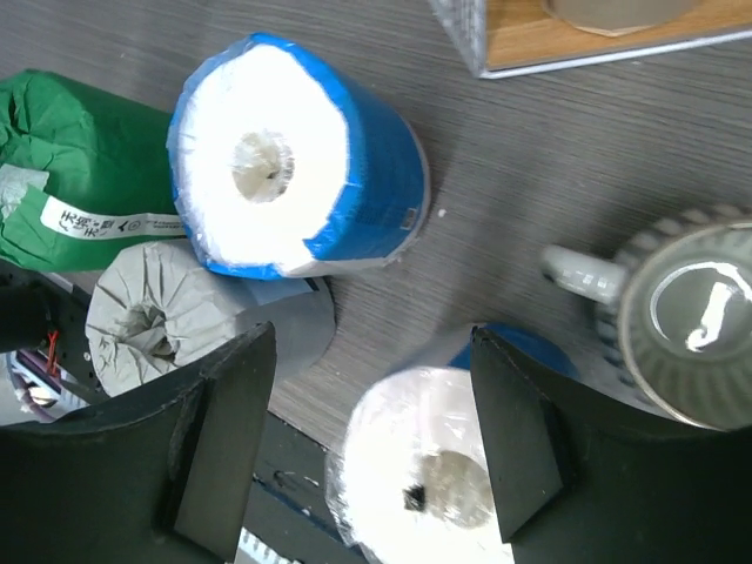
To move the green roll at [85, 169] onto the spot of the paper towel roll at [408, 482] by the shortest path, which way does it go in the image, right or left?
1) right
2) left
1
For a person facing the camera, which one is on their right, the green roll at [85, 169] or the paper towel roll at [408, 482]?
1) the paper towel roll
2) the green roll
2
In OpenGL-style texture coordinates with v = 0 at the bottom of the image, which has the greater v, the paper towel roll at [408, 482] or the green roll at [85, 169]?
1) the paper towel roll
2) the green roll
2
